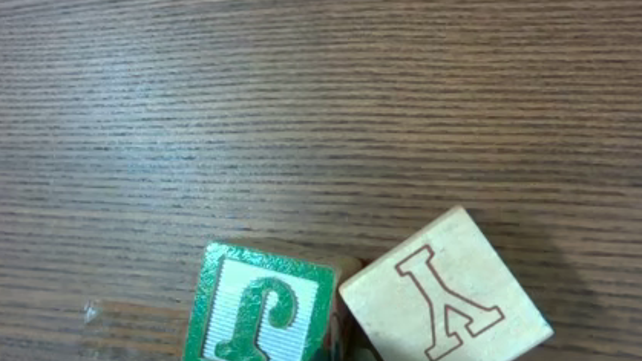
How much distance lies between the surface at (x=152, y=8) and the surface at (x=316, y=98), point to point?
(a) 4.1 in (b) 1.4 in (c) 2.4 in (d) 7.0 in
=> (c)
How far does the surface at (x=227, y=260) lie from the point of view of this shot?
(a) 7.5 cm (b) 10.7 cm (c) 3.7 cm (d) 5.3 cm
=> (b)
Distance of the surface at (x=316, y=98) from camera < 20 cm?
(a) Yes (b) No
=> (a)
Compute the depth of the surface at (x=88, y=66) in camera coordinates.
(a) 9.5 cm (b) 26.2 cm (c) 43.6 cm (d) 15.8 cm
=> (d)
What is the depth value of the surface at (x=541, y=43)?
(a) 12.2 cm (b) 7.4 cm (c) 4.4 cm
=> (a)
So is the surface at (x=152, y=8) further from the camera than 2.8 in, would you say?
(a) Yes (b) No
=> (a)
